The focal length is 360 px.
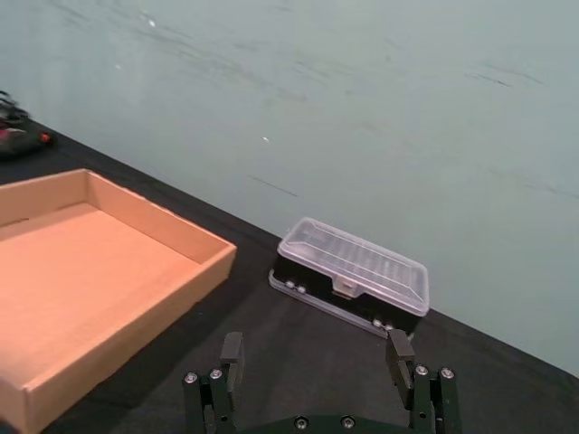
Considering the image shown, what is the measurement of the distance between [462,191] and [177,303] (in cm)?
52.7

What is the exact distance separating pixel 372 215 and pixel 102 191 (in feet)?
1.57

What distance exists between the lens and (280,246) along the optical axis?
1.166 feet

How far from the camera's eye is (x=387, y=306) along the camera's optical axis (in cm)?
34.1

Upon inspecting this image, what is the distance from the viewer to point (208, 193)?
0.83 metres

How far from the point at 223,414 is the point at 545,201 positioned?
2.089 feet

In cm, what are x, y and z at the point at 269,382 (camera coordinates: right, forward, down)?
(-1.5, 27.0, 12.5)

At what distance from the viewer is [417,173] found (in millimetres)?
636

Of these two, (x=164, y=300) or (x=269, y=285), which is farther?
(x=269, y=285)

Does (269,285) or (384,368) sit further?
(269,285)

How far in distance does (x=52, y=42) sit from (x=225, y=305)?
925mm

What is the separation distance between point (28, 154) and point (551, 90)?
74.6 cm

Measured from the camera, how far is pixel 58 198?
1.224 feet

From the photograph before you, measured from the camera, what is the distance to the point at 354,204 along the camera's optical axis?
0.70 m

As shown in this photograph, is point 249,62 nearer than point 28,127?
No

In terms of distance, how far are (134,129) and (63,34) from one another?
0.945 feet

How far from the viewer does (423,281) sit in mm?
377

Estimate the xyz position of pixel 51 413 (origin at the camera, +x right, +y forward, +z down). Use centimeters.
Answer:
(-13.1, 19.5, 10.8)

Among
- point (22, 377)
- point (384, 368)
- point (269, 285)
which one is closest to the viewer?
point (22, 377)

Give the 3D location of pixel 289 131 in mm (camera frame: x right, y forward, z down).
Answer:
(1, 707, -172)

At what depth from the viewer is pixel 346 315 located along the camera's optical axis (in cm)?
35.6

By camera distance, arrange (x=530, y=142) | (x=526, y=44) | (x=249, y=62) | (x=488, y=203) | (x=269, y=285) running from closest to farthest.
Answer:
(x=269, y=285)
(x=526, y=44)
(x=530, y=142)
(x=488, y=203)
(x=249, y=62)

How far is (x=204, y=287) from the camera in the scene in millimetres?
320
